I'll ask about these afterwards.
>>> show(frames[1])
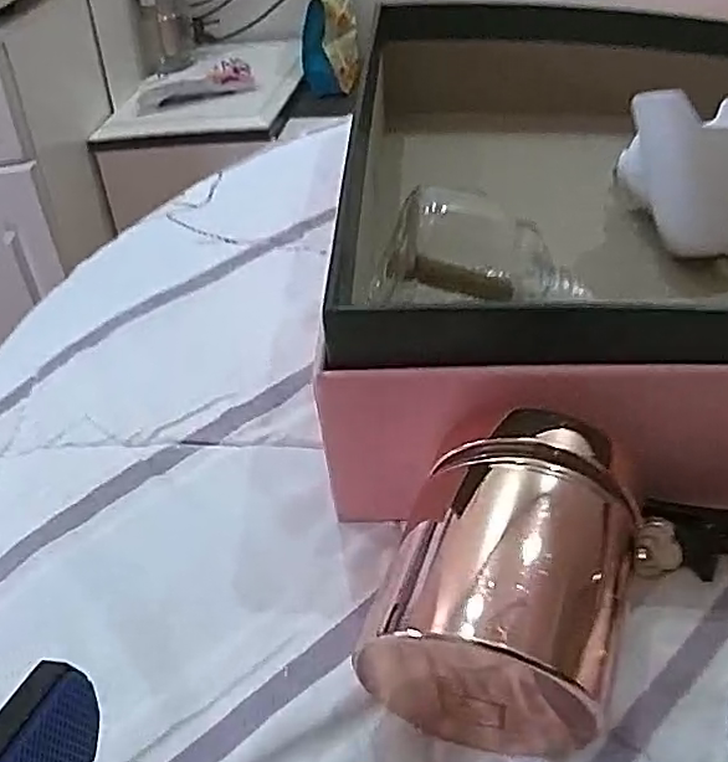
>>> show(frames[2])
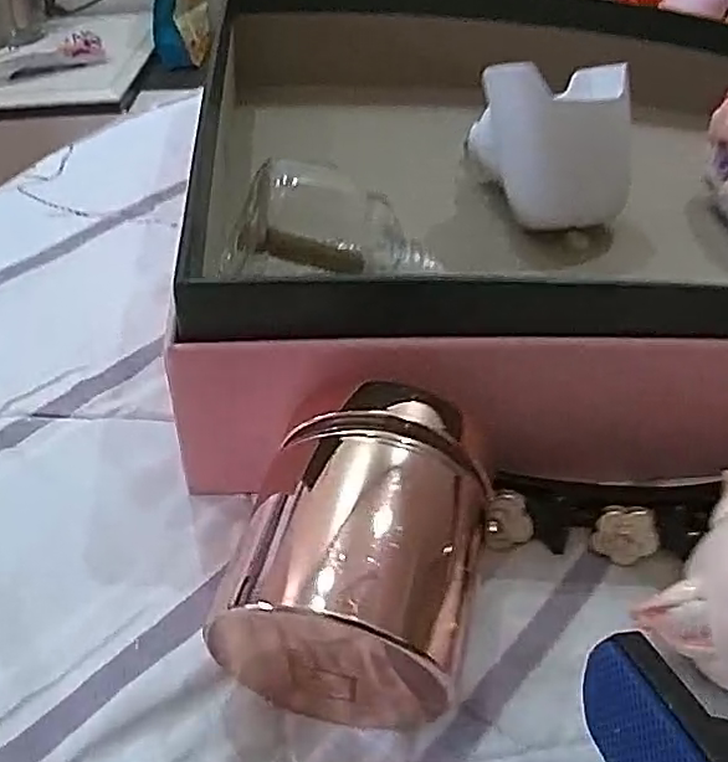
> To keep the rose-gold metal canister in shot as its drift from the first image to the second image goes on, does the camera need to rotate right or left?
left
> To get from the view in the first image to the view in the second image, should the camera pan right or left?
right
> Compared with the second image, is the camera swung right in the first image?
no
